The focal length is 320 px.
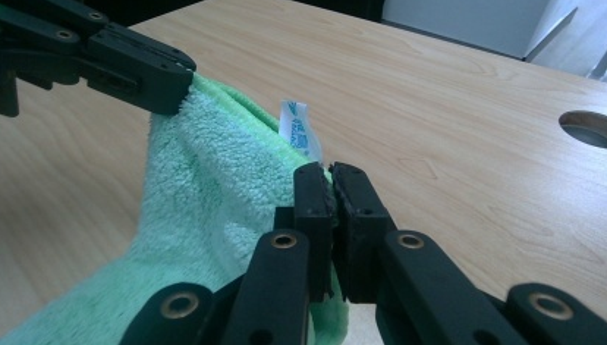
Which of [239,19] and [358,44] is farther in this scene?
[239,19]

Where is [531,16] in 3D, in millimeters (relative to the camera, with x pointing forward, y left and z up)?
(1324, -949, 647)

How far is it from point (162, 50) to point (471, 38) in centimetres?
172.0

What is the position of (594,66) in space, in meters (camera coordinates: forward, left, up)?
(1.399, -1.273, 0.462)

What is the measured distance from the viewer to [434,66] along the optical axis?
34.1 centimetres

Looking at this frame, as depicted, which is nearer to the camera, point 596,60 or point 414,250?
point 414,250

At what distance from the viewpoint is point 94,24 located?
131 millimetres

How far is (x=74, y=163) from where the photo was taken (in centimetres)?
25.9

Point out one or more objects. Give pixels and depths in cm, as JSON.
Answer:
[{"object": "white tag", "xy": [293, 128], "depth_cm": 11.3}]

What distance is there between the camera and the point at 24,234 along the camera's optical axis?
21.2cm

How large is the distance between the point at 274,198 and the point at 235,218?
18 millimetres

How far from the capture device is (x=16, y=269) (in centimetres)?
19.3

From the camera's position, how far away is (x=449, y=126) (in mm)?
269

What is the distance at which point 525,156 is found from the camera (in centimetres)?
24.1

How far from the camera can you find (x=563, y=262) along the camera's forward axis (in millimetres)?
182

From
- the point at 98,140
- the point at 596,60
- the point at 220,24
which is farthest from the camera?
the point at 596,60

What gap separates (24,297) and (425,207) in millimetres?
249

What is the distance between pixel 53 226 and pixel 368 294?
232 mm
